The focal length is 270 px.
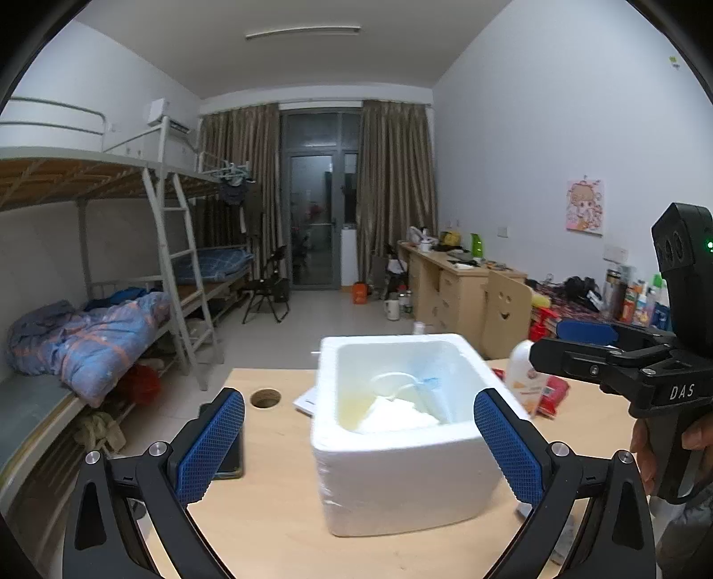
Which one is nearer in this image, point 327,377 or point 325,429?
point 325,429

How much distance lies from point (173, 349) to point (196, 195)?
2017mm

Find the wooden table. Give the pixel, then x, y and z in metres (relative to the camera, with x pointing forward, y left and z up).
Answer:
(267, 534), at (0.211, 0.099, -0.245)

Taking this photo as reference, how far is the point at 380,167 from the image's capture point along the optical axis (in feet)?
10.690

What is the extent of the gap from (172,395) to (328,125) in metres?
3.682

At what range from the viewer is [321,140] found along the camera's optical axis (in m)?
3.267

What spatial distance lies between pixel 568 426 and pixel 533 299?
72.5cm

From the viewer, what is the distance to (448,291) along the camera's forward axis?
6.154ft

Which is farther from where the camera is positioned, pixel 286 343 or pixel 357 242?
pixel 357 242

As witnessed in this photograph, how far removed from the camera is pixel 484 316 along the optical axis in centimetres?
128.6

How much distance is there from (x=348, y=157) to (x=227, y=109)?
196.6 centimetres

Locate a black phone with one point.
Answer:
(228, 463)

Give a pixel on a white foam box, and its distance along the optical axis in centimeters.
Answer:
(414, 472), 17.7 centimeters

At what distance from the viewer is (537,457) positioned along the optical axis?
0.060 m

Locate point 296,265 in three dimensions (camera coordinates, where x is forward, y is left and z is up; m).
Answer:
(3.812, 0.881, 0.635)

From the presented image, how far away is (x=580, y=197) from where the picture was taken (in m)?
1.058

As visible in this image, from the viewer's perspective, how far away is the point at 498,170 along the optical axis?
186.9 centimetres

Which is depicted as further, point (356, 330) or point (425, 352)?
point (356, 330)

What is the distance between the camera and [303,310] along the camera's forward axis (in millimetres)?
3126

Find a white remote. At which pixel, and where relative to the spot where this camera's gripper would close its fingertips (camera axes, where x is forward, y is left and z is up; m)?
[304, 401], offset (0.299, 0.089, -0.117)

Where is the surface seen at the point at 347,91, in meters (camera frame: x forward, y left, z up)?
(2.906, 0.153, 3.007)
